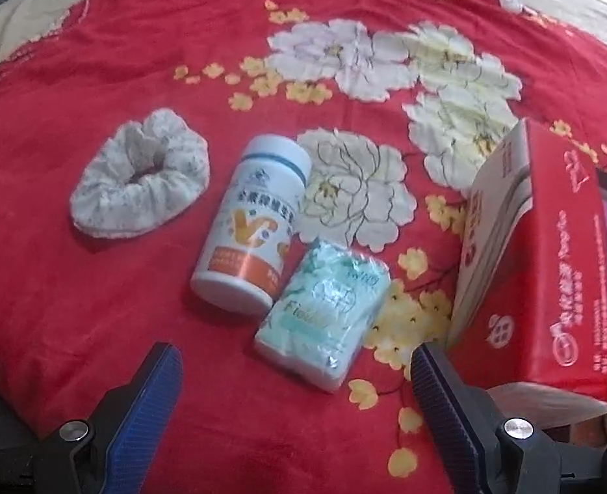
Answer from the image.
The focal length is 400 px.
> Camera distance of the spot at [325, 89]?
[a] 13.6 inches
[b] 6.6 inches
[a] 13.6 inches
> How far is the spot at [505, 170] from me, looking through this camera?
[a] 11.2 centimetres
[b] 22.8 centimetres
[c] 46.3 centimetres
[b] 22.8 centimetres
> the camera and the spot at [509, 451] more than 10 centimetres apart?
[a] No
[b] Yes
[a] No
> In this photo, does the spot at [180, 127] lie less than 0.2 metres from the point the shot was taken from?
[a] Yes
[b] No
[b] No
